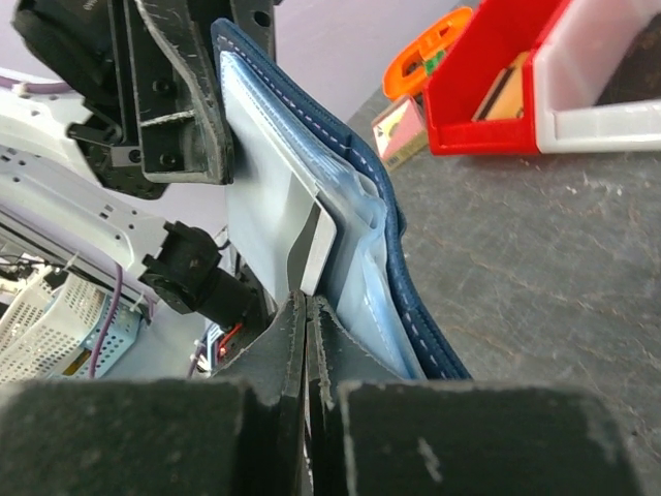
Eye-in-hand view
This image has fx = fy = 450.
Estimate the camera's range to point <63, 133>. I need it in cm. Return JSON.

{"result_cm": 31.4}

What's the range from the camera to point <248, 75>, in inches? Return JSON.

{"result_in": 5.0}

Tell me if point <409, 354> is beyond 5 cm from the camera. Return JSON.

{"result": true}

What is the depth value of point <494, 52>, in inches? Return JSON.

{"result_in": 17.9}

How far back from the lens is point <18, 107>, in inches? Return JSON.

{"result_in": 12.7}

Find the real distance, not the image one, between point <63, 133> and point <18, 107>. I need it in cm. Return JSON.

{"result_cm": 4.6}

